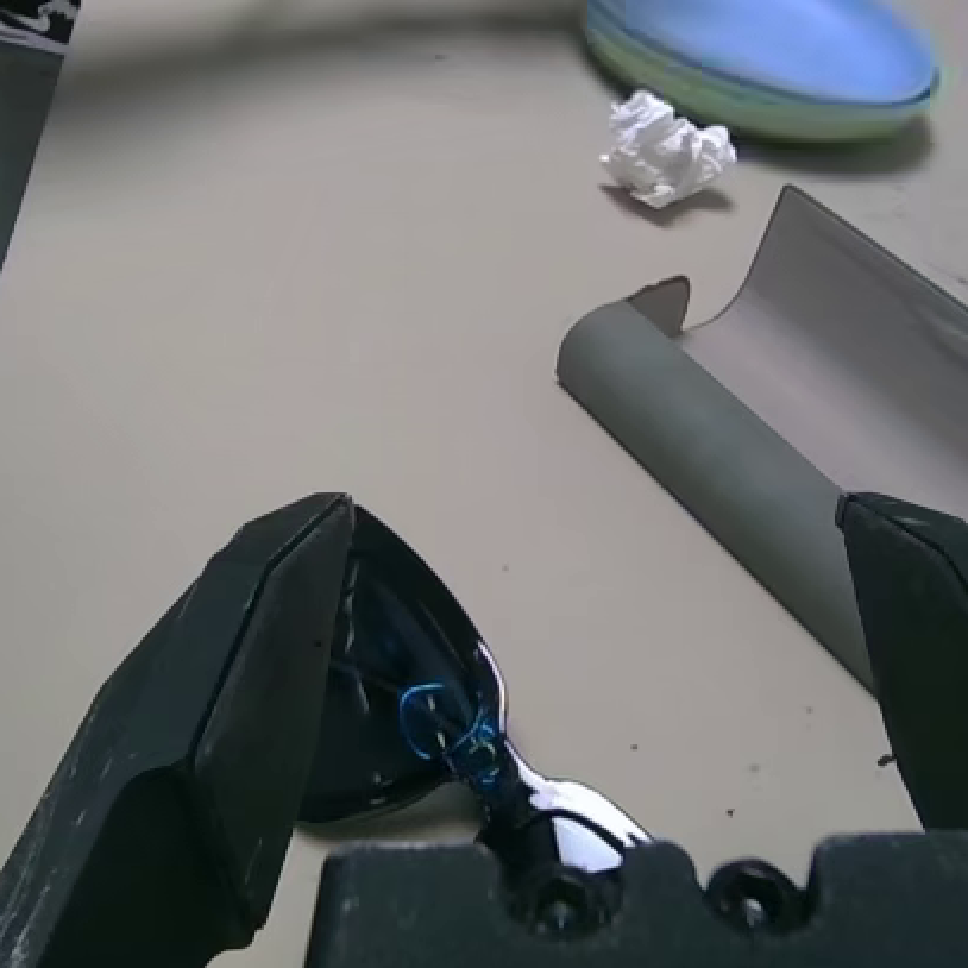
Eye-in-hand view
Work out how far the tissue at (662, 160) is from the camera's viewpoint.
about 0.364 m
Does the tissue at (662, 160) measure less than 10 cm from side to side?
yes
